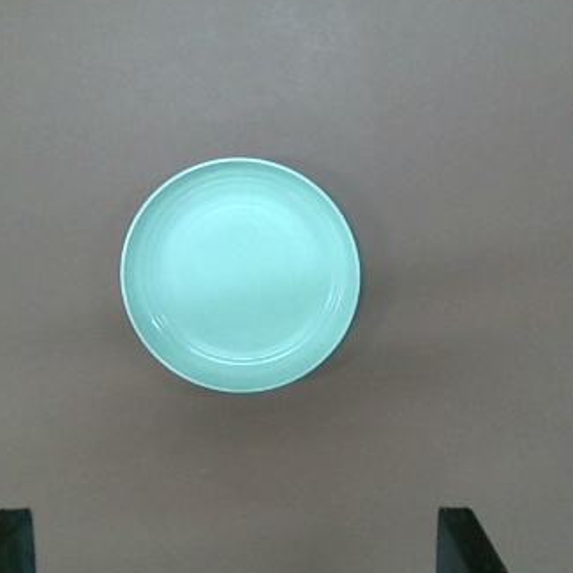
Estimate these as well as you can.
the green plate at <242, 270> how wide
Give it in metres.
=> 0.196 metres.
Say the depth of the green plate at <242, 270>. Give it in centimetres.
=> 58.3 centimetres.
